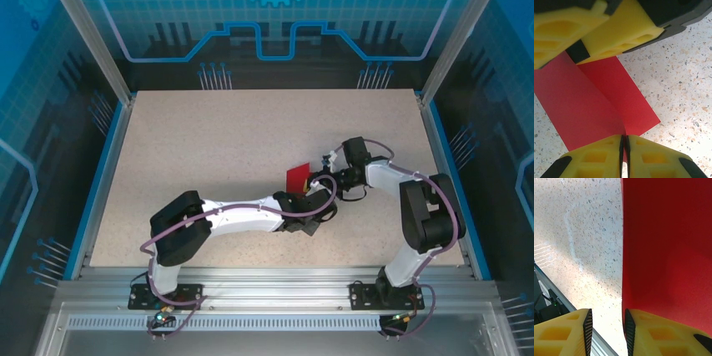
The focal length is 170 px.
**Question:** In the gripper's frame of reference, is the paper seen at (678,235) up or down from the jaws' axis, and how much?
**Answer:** Looking through the wrist camera, the vertical separation between the gripper's forward line and the paper seen at (678,235) is 32 millimeters up.

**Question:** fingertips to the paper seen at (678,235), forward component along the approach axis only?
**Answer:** The along-axis distance from the fingertips to the paper seen at (678,235) works out to 42 millimeters.

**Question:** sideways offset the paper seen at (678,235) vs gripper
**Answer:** Measured left/right from the fingertips, the paper seen at (678,235) sits 49 millimeters right.

